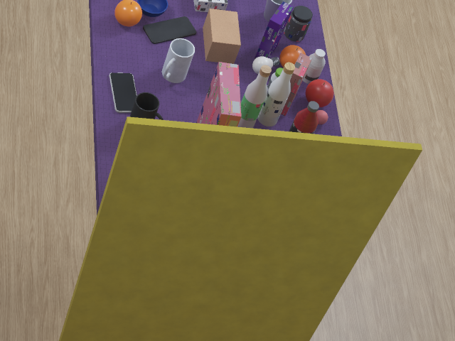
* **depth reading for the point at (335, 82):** 532 cm.
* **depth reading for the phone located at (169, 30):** 396 cm.
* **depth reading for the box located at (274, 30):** 388 cm.
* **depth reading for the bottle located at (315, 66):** 392 cm.
